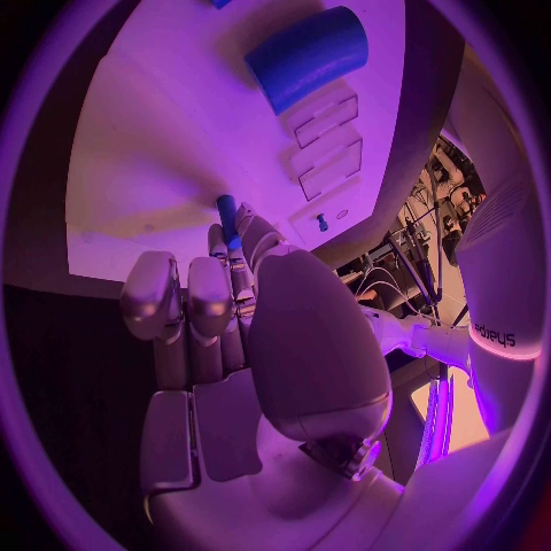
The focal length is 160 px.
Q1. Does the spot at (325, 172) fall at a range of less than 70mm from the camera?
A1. no

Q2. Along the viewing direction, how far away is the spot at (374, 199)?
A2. Estimated at 245mm.

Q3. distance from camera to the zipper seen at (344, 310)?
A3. I can't spot any zipper.

